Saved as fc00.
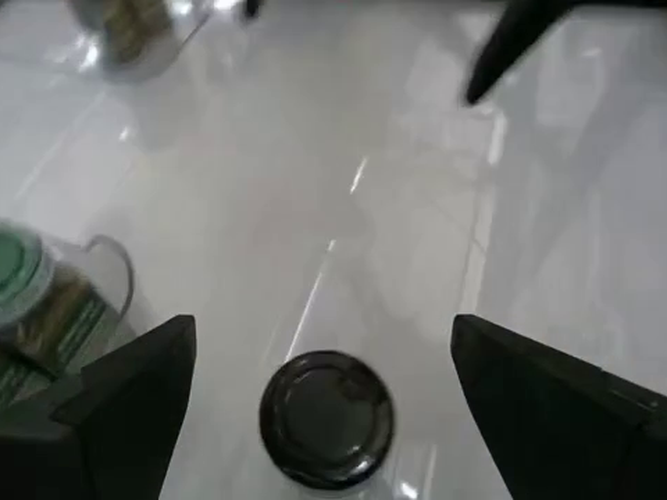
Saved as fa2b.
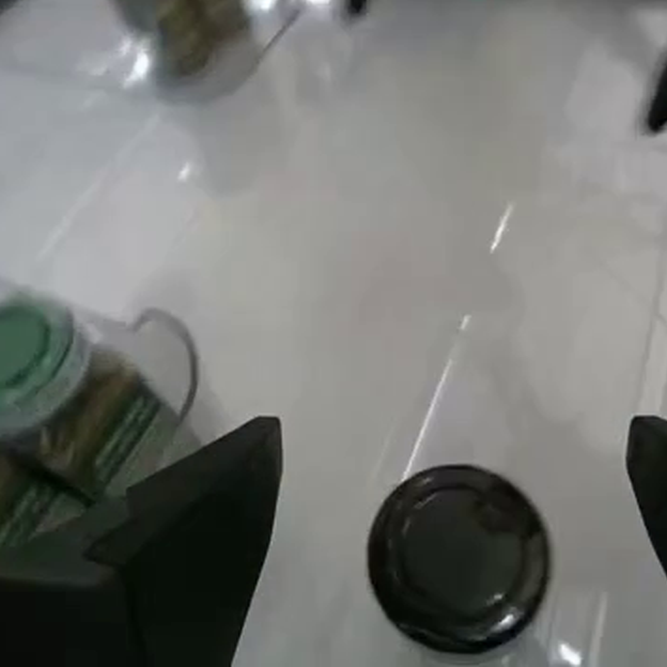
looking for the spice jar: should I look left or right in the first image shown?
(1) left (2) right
1
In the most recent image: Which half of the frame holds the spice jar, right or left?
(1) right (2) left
2
